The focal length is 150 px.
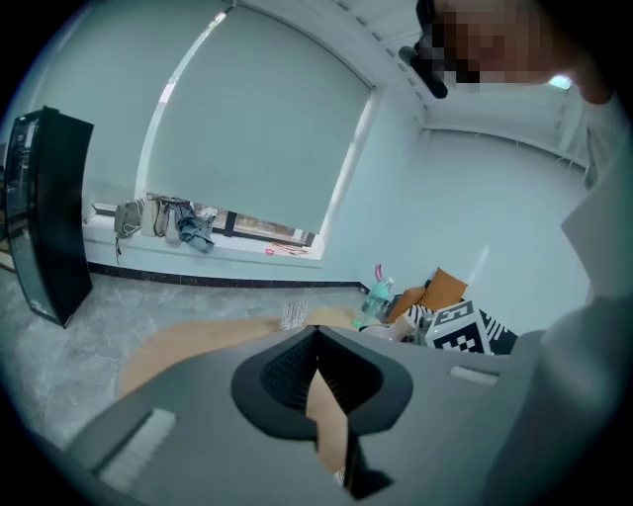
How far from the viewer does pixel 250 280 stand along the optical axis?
1.271 meters

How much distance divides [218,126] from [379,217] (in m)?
1.950

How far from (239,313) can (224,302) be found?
0.529ft

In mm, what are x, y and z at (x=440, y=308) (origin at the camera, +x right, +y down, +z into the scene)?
(1296, 596, 1233)

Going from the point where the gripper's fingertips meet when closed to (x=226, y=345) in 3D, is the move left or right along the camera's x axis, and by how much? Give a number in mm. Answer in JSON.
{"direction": "left", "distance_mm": 259}

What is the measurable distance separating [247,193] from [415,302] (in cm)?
194.3

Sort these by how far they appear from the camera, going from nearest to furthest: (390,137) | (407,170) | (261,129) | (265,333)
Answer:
(265,333) → (261,129) → (390,137) → (407,170)

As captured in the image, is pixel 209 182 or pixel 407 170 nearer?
pixel 209 182

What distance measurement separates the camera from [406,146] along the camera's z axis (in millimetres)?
1593

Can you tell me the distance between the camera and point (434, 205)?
61.94 inches

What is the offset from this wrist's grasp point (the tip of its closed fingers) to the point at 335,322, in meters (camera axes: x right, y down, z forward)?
(0.077, 0.254, 0.498)

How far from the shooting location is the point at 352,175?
1383 millimetres

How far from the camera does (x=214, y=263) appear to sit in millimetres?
1036

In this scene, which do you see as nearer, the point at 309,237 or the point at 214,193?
the point at 214,193

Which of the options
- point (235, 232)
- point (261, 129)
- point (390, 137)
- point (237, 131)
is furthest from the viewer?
point (390, 137)

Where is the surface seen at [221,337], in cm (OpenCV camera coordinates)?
(-27.4, 24.8, 35.3)

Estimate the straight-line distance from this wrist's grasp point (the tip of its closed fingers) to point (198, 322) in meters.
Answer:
0.471

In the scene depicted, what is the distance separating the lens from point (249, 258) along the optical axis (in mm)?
1177

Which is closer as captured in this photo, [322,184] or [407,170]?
[322,184]

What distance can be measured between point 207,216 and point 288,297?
1.016 meters

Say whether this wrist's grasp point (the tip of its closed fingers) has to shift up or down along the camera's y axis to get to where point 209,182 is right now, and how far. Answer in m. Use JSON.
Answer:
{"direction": "up", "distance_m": 0.594}

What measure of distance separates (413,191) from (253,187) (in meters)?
2.022

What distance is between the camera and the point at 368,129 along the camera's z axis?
4.128 ft

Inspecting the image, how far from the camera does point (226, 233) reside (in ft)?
3.991

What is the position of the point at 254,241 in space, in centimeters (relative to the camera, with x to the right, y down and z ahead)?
(-58.6, -9.8, 135.9)

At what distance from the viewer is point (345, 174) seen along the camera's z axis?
144.9 cm

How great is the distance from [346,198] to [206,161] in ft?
4.225
